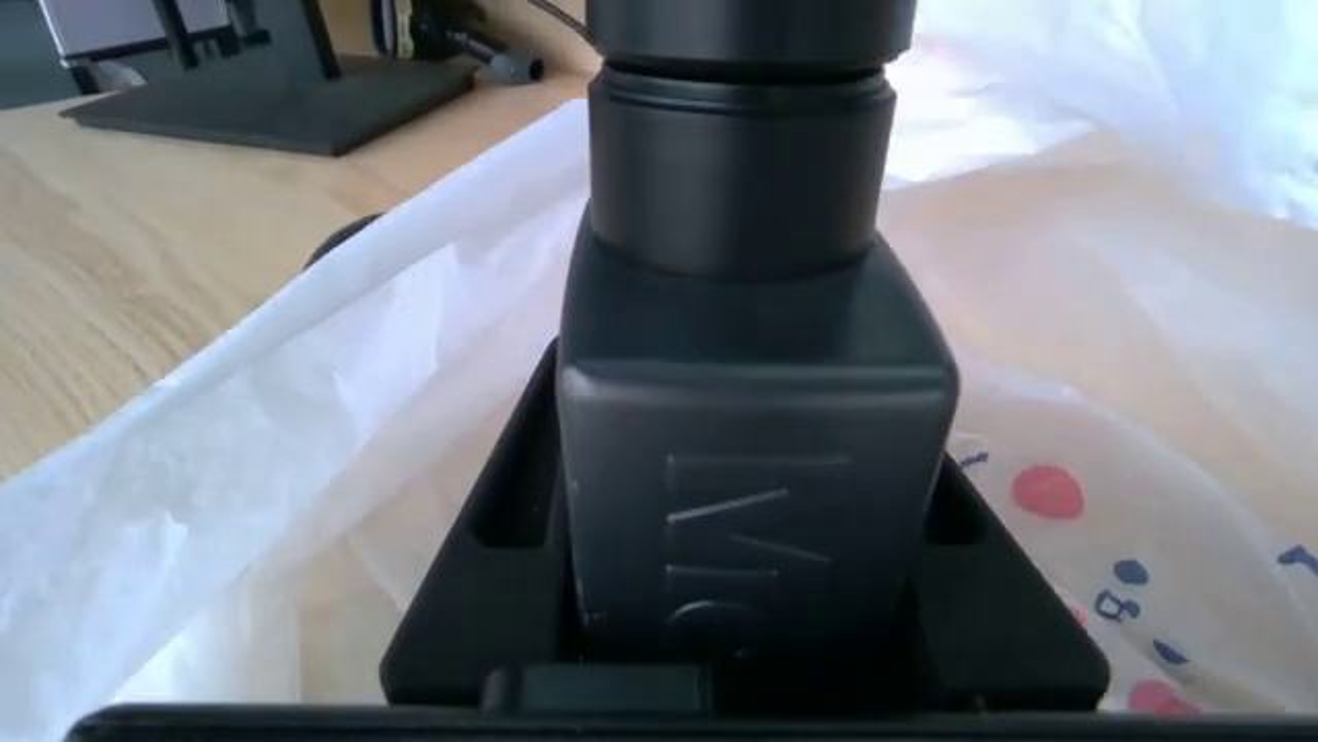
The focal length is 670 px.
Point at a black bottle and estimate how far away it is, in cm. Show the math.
Location: (756, 369)
Endpoints: (563, 329), (938, 329)
Size in pixels = 938 - 563 = 375 px
Physical size ≈ 3.6 cm
Distance = focal length × physical size / size in pixels = 670 × 3.6 / 375 = 6.4 cm
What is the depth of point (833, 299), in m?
0.067
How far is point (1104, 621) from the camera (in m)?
0.137
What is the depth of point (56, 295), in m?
0.264
